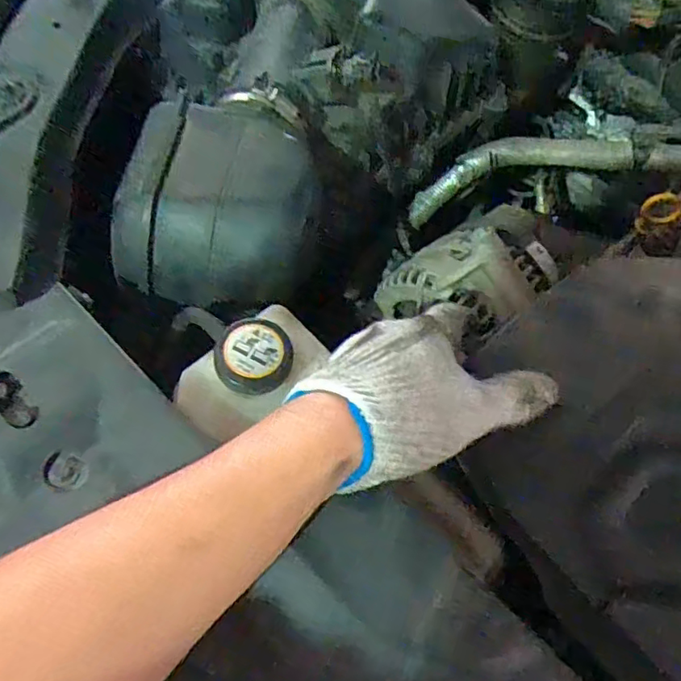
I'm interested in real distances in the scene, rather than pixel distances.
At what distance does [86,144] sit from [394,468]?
1.121 ft

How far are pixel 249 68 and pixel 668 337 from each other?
37.5 centimetres

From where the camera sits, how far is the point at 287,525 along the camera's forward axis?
0.287m

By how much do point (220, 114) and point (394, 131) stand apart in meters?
0.177

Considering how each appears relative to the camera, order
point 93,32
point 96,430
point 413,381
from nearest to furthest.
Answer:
1. point 413,381
2. point 96,430
3. point 93,32

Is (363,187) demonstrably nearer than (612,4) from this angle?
Yes

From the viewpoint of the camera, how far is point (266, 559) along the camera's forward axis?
28.9 centimetres

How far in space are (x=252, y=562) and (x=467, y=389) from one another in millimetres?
137

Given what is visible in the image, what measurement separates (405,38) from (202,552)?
17.27 inches

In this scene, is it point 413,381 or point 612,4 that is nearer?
point 413,381

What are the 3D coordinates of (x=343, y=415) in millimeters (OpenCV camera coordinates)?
(1, 37, 290)

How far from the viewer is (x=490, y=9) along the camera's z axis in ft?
2.132

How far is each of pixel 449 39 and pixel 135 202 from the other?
1.057 feet

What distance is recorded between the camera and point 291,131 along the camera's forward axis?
1.466 ft

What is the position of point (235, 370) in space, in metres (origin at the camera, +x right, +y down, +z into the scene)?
(-0.063, 0.018, 0.357)

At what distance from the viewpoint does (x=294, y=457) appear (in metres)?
0.276

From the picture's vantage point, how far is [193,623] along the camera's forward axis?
271mm

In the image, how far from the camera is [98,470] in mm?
339

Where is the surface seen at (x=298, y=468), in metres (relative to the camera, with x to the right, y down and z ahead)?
(-0.019, 0.060, 0.276)

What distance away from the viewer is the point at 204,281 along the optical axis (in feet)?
1.382

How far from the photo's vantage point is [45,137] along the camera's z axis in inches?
16.59

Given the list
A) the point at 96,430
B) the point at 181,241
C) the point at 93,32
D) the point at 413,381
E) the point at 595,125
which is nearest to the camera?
the point at 413,381

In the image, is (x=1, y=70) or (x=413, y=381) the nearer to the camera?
(x=413, y=381)
